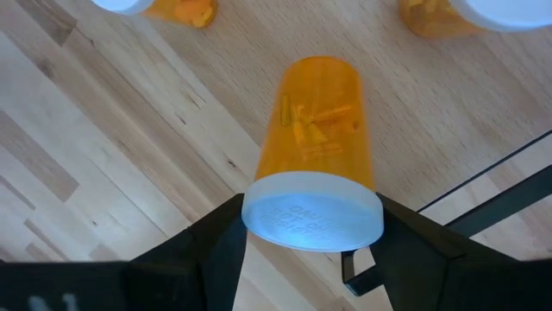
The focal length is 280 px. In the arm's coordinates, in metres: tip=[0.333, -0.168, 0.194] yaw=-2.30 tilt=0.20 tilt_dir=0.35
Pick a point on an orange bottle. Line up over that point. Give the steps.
Orange bottle: at (314, 148)
Spot straight below the gripper: (306, 204)
Offset right in the image ≈ 0.003 m
Offset up in the image ≈ 0.027 m
Image right, in the arm's axes = (cos(yaw), sin(yaw)) = (cos(-2.30), sin(-2.30)) = (-0.666, -0.746)
Image up, in the arm's axes = (-sin(yaw), cos(yaw)) = (0.746, -0.666)
Move = offset right · image right + offset up · image up = 0.003 · (-0.666, -0.746) + 0.027 · (0.746, -0.666) = (0.018, -0.020) m
New position = tip + move = (0.333, -0.168) + (0.018, -0.020) = (0.351, -0.188) m
Distance to move = √(0.018² + (-0.020)²) = 0.027 m
Lined up to begin with (within 0.02 m)? 0.027 ≥ 0.02, so no
